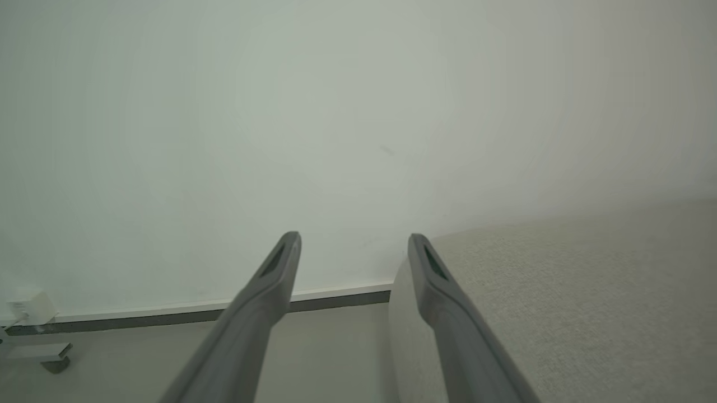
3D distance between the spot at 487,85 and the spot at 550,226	0.335 m
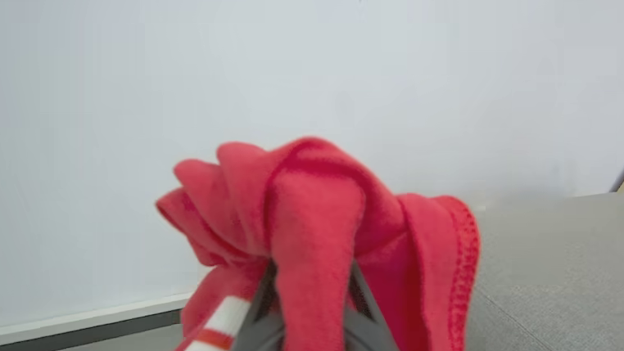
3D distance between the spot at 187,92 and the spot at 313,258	0.524 m
